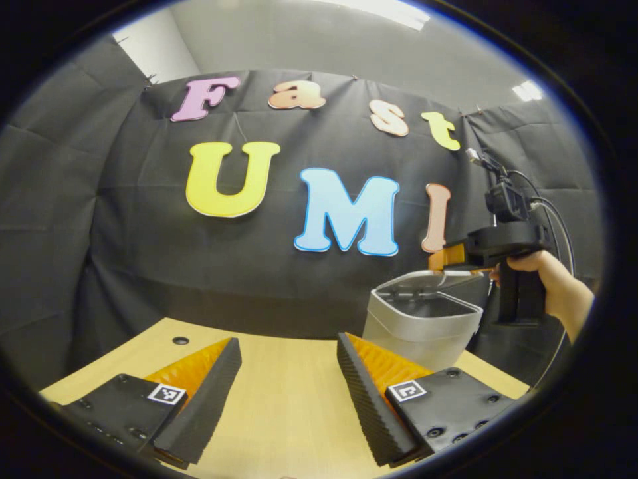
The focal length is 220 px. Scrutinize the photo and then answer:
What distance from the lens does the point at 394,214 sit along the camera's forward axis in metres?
0.81

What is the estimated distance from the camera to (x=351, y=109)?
814 mm

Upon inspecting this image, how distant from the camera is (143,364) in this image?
1.055 feet

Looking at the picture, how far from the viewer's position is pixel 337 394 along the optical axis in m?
0.44

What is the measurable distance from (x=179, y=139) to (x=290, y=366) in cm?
103.3

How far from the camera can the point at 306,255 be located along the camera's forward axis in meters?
0.77

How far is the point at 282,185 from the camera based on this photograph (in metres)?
0.73

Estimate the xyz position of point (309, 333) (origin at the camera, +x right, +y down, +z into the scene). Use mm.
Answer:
(-28, 437, 794)

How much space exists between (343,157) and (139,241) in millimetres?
883

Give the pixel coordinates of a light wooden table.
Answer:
(286, 406)

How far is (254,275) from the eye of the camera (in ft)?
2.34

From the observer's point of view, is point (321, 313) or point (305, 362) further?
point (321, 313)

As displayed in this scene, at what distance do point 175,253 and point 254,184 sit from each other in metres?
0.40

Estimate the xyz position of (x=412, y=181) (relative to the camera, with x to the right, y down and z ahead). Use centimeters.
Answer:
(41.5, -28.1, 83.7)

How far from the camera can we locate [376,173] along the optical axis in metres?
0.83

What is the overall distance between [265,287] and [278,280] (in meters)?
0.06
